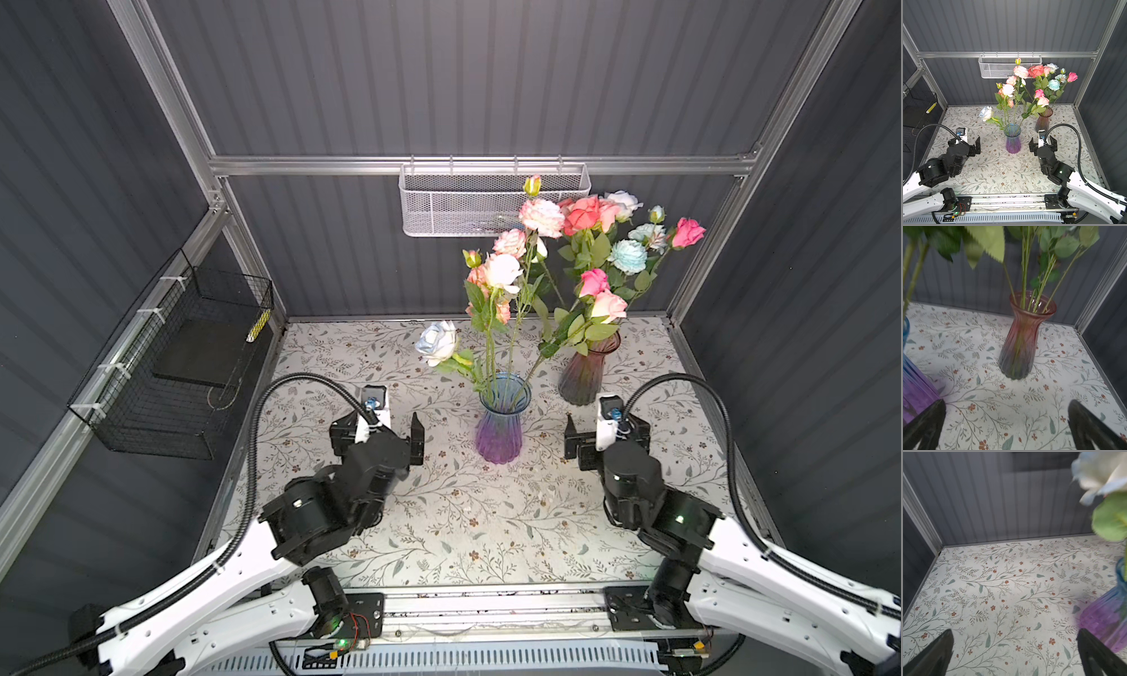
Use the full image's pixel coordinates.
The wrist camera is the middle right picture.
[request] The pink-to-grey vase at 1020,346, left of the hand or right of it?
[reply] Right, that's it.
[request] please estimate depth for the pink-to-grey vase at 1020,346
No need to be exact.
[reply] That's 30 cm.
